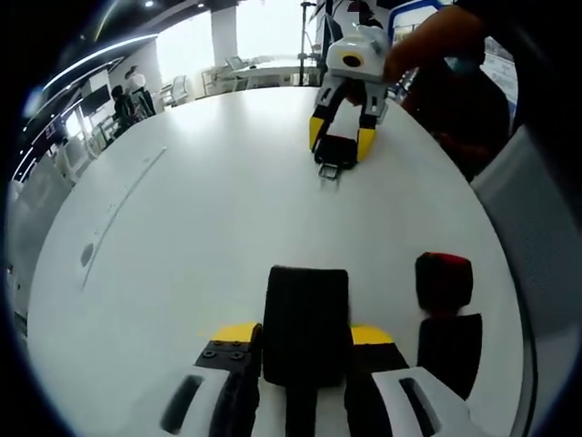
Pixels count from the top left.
- Is it the spot at pixel (182,150) or the spot at pixel (296,119) that's closer to the camera?
A) the spot at pixel (296,119)
B) the spot at pixel (182,150)
- B
- Is the spot at pixel (345,202) further back in the scene than the spot at pixel (356,302)?
A) Yes
B) No
- A
- At what distance from the camera does the spot at pixel (381,159) appear?
A) 1550 millimetres
B) 843 millimetres
C) 249 millimetres
D) 459 millimetres
- C
- Please report the distance between the lens and the spot at pixel (160,213).
A) 195 millimetres
B) 285 millimetres
- A
- depth from camera for the spot at pixel (280,90)
A) 1079 millimetres
B) 500 millimetres
- B
- I'd like to know the distance between the spot at pixel (356,302) and the spot at pixel (182,150).
A) 1092 millimetres
B) 365 millimetres
C) 211 millimetres
D) 631 millimetres
- B
